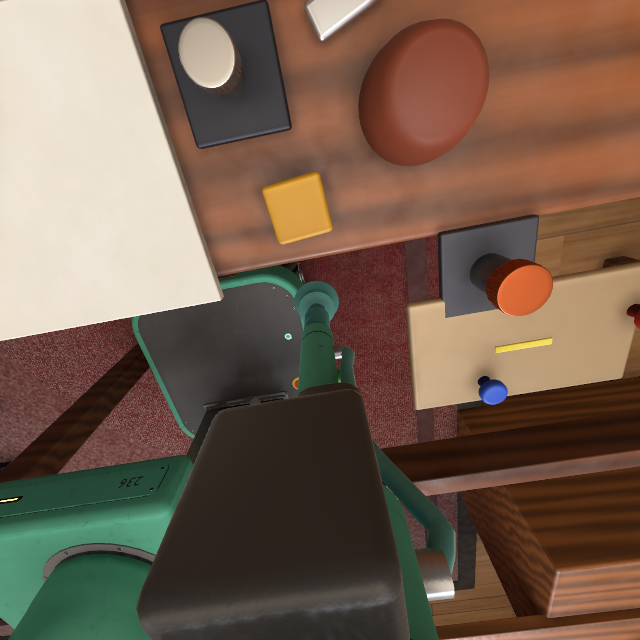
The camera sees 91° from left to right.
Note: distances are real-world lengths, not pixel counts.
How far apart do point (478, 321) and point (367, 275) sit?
751 mm

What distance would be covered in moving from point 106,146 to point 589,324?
48.2 centimetres

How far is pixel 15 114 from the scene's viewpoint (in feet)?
0.791

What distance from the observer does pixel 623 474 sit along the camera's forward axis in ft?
3.098

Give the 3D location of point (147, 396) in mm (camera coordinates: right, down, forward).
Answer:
(-690, 306, 1251)

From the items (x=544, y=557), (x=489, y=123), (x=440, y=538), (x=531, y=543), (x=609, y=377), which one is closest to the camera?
(x=440, y=538)

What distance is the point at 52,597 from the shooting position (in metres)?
0.322

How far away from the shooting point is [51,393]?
1237 millimetres

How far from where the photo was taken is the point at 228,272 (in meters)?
0.310

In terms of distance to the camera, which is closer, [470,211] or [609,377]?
[470,211]

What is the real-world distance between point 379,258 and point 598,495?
0.945m

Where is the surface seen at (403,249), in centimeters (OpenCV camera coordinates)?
(27.4, -23.1, 102.5)

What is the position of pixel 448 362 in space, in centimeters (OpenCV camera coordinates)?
(14.1, 4.7, 34.4)

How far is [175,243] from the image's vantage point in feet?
0.930

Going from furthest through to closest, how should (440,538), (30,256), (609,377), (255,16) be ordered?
(609,377) → (30,256) → (255,16) → (440,538)

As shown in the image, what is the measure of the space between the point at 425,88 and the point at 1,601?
2.391ft

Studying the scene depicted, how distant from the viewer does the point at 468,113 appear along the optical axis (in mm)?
209

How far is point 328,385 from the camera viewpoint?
0.396 feet

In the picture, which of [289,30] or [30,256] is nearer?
[289,30]

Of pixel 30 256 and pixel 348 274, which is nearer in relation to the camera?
pixel 30 256

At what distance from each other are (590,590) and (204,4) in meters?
1.342

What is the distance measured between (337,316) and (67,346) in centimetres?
99.9

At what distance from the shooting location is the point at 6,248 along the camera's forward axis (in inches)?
11.13
